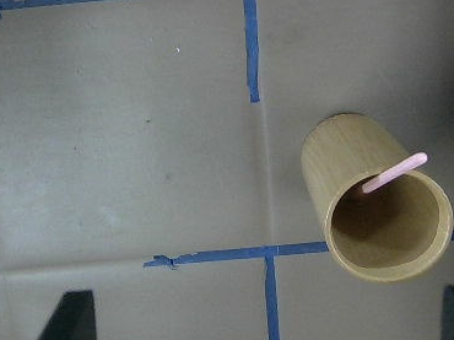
Input: Should the hand be moved left or right to match up with the cylinder @ <379, 217>?
Output: right
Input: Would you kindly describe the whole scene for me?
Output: A tan, cup-like container sits on the right of a brownish-grey, paper-like surface, with a thin pink stick poking out of it. Strips of blue tape run across the surface, and dark, blurry shapes show at the lower edges, probably the gripper's fingers.
Input: Is the cylinder @ <379, 217> beyond where the jaws end up after a 5.6 inches advance along their pointing direction? Write 1 for yes and 0 for no.
Output: 1
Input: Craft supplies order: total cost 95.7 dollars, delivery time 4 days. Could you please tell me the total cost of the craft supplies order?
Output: 95.7 dollars
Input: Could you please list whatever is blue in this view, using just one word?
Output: Tape
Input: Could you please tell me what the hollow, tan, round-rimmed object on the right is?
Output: It looks like a wooden or bamboo cup.
